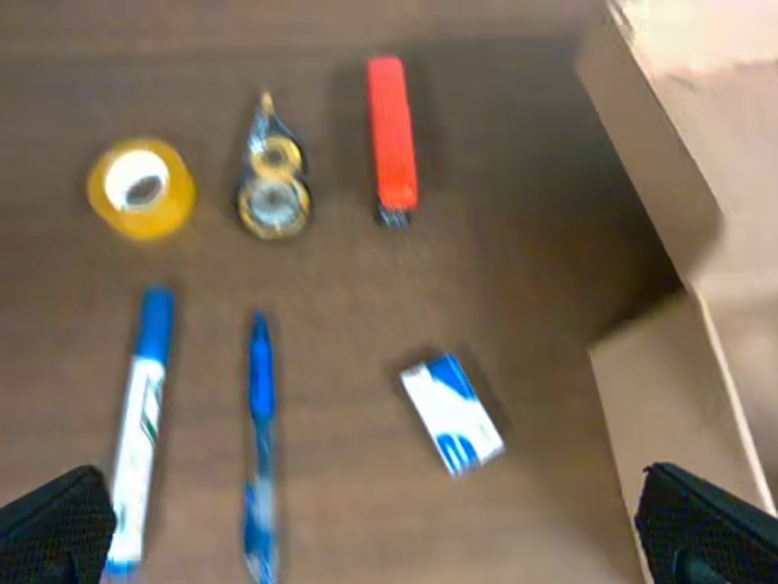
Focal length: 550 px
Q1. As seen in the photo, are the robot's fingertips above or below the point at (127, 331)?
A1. The robot's fingertips appear below the point at (127, 331) in the photo.

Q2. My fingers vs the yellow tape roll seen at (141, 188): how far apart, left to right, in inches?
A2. About 5.6 inches left.

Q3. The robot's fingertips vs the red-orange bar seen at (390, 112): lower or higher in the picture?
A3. In the picture, the robot's fingertips appear lower than the red-orange bar seen at (390, 112).

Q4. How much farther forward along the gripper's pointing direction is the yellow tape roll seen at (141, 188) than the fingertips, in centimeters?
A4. 24.4 centimeters ahead.

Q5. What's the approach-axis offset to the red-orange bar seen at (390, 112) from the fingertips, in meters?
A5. Something like 0.255 meters.

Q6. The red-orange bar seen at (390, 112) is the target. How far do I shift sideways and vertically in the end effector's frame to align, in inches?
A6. Move 0.2 inches right and 1.3 inches up.

